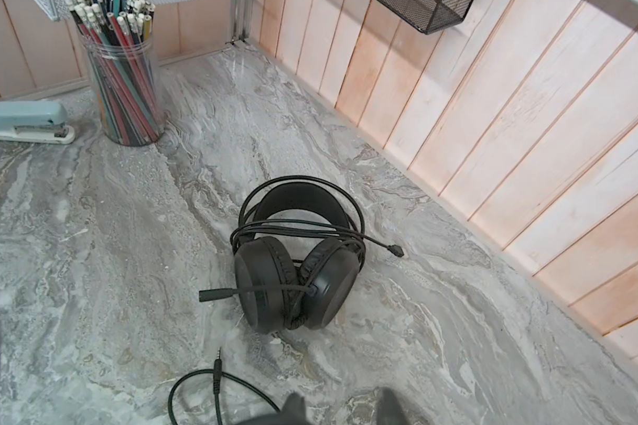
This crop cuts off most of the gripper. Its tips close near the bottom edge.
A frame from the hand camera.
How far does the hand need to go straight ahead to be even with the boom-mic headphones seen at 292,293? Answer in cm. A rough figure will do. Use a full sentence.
Looking down the gripper's axis, the fingertips are behind the boom-mic headphones seen at 292,293 by 23 centimeters.
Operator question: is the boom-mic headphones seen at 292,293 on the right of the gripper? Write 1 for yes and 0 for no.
0
